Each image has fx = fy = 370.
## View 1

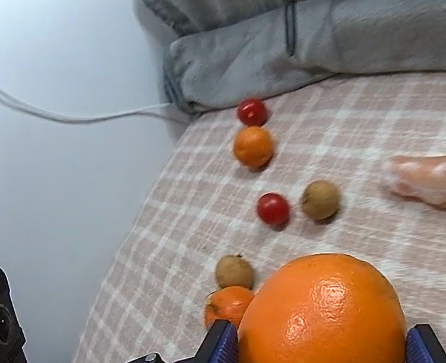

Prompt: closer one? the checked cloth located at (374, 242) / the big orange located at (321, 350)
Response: big orange

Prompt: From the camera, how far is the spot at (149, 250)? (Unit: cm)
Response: 38.5

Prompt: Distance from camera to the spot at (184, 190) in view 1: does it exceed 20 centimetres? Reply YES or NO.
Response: YES

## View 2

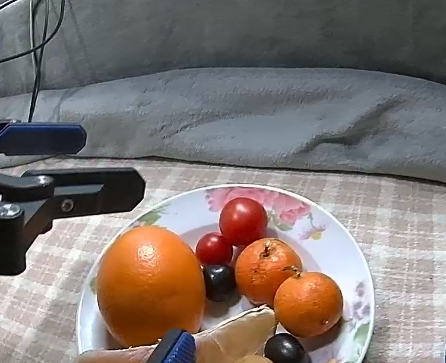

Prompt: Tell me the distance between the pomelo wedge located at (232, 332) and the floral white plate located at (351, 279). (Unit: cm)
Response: 7.4

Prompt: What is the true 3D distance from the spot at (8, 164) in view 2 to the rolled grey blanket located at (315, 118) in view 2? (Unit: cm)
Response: 39.2

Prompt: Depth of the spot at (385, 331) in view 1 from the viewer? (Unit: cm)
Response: 9.7

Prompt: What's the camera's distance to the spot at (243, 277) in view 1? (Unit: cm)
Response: 24.2

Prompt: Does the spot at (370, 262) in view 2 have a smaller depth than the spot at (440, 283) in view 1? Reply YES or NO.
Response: NO

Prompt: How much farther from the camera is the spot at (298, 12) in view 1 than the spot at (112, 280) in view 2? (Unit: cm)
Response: 13.9

